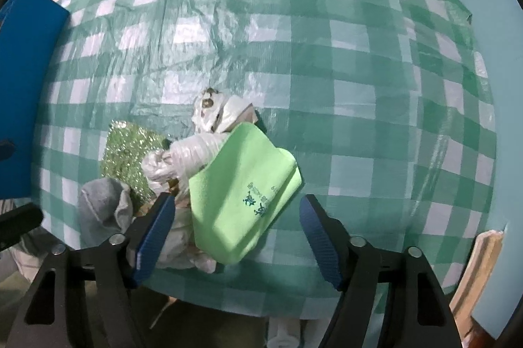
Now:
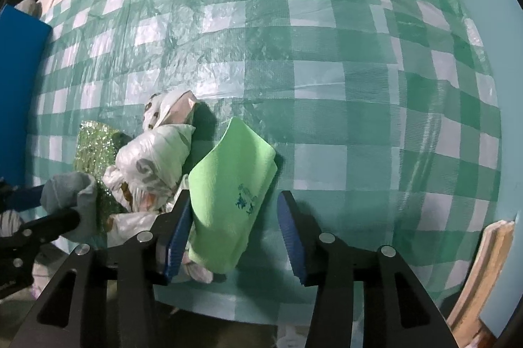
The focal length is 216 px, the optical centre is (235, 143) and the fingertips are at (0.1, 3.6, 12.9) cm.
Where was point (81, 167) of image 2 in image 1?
[111, 170]
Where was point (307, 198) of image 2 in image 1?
[338, 203]
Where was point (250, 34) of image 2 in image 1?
[295, 49]
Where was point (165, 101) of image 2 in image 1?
[229, 105]
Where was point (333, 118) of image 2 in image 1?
[365, 134]
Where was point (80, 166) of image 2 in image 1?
[110, 169]
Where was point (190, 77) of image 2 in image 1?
[236, 84]
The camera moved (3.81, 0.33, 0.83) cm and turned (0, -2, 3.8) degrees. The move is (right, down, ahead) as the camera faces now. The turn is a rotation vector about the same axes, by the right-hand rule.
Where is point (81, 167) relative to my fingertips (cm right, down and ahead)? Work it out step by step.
Match in image 1: (111, 170)
Lens distortion: too large to triangulate
Estimated depth ~ 16.7 cm
Right of the camera ~ -14.7 cm
Down from the camera ~ 2.3 cm
From the fingertips = (right, down, depth) - fingertips = (-14.7, 2.3, 16.7) - (0.1, 3.6, 12.9) = (-14.8, -1.3, 3.8) cm
Would the fingertips close on that exact spot? no
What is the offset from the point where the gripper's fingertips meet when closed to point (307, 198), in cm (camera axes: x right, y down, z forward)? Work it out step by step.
Match in image 1: (338, 203)
Lens distortion: too large to triangulate
Estimated depth ~ 13.3 cm
Right of the camera ~ 4.7 cm
Down from the camera ~ 3.6 cm
From the fingertips = (right, down, depth) - fingertips = (4.7, 3.6, 13.3) - (0.1, 3.6, 12.9) = (4.6, 0.0, 0.4) cm
Would the fingertips close on that exact spot? maybe
